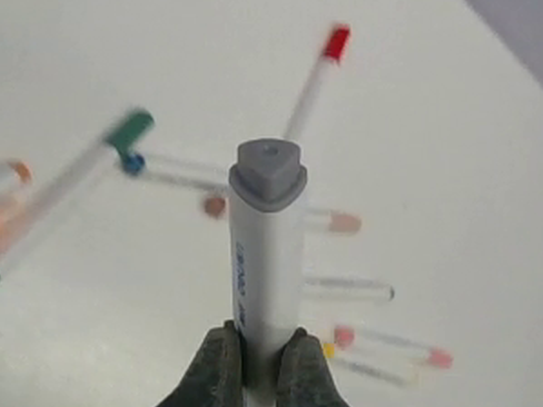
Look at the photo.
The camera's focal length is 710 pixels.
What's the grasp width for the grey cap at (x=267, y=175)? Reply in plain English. I'd say 0.5 in.
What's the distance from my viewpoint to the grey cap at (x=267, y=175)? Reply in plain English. The depth is 4.2 in.
